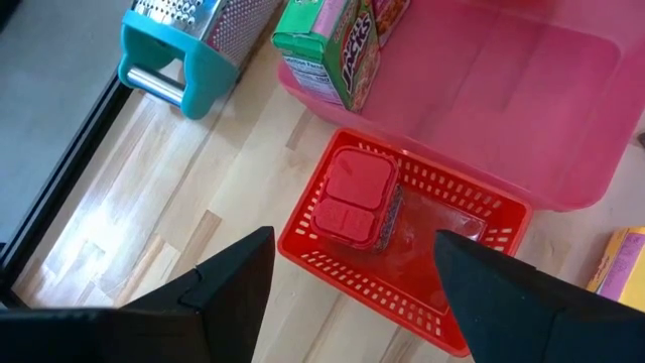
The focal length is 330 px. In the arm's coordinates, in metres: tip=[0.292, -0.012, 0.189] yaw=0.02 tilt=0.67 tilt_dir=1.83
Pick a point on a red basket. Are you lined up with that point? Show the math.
Red basket: at (388, 278)
Spot straight below the gripper: (377, 269)
Gap right in the image ~ 0.009 m
Gap up in the image ~ -0.008 m
Image right, in the arm's axes = (cos(yaw), sin(yaw)) = (cos(0.02), sin(0.02)) = (1.000, 0.020)
Image up, in the arm's axes = (-sin(yaw), cos(yaw)) = (-0.020, 1.000)
Move = gap right * image right + gap up * image up = 0.009 * (1.000, 0.020) + (-0.008) * (-0.020, 1.000) = (0.009, -0.008) m
Goal = tip + move = (0.292, -0.012) + (0.009, -0.008) = (0.301, -0.020) m
Distance to move = sqrt(0.009**2 + (-0.008)**2) = 0.012 m
Lined up (within 0.02 m)? 0.012 < 0.02, so yes
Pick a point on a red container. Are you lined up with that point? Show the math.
Red container: at (357, 191)
Spot straight below the gripper: (377, 269)
Gap right in the image ~ -0.008 m
Gap up in the image ~ 0.047 m
Image right, in the arm's axes = (cos(yaw), sin(yaw)) = (cos(0.02), sin(0.02)) = (1.000, 0.020)
Image up, in the arm's axes = (-sin(yaw), cos(yaw)) = (-0.020, 1.000)
Move = gap right * image right + gap up * image up = -0.008 * (1.000, 0.020) + 0.047 * (-0.020, 1.000) = (-0.009, 0.047) m
Goal = tip + move = (0.292, -0.012) + (-0.009, 0.047) = (0.283, 0.035) m
Distance to move = sqrt((-0.009)**2 + 0.047**2) = 0.048 m
Lined up (within 0.02 m)? 0.048 >= 0.02, so no
